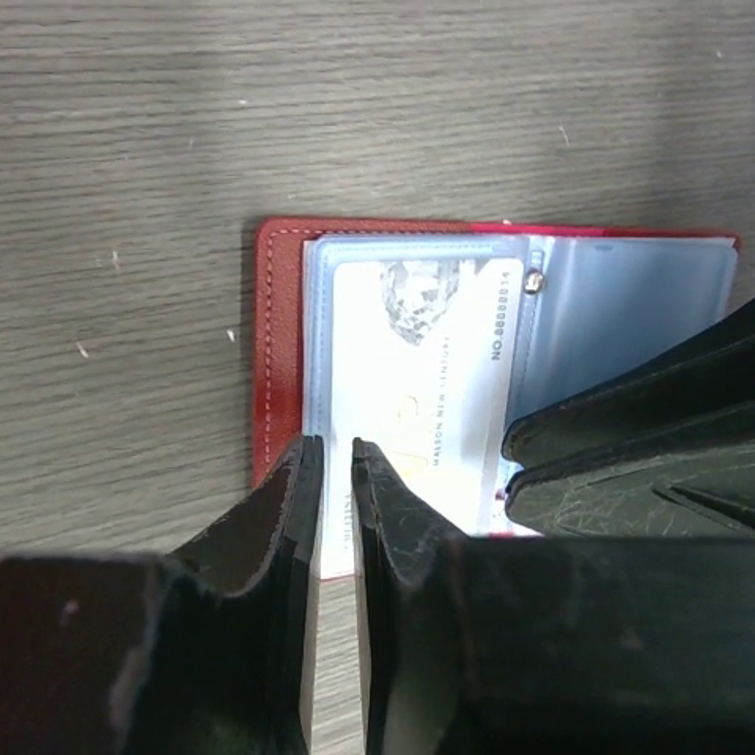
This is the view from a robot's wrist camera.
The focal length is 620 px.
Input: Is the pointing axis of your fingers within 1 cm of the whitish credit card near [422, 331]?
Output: no
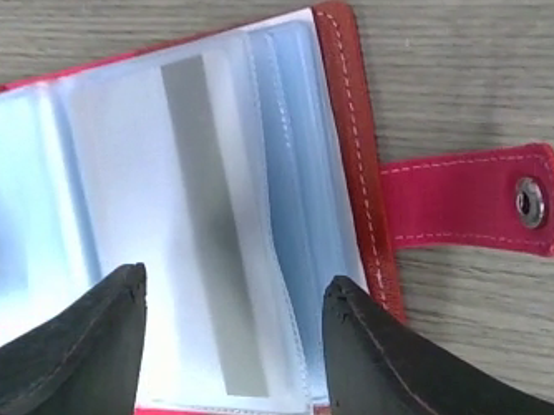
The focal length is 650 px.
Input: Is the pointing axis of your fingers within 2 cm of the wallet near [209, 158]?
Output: yes
